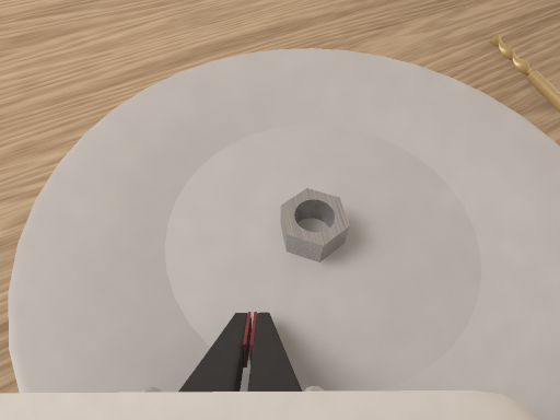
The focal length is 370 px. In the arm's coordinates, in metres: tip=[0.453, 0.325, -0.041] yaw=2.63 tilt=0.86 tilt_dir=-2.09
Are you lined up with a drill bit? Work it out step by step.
Drill bit: pixel (532, 77)
Where the gripper would land if lowered straight down: (253, 326)
Error right in the picture ≈ 0.171 m
Error up in the picture ≈ 0.160 m
Picture right, in the arm's axes = (cos(yaw), sin(yaw)) = (cos(2.63), sin(2.63)) = (-0.872, 0.490)
Picture up, in the arm's axes = (-sin(yaw), cos(yaw)) = (-0.490, -0.872)
Move = error right * picture right + error up * picture up = 0.171 * (-0.872, 0.490) + 0.160 * (-0.490, -0.872) = (-0.228, -0.056) m
New position = tip + move = (0.453, 0.325) + (-0.228, -0.056) = (0.225, 0.269) m
Length of the move = sqrt((-0.228)^2 + (-0.056)^2) = 0.235 m
Lined up (within 0.02 m)? 0.235 >= 0.02, so no
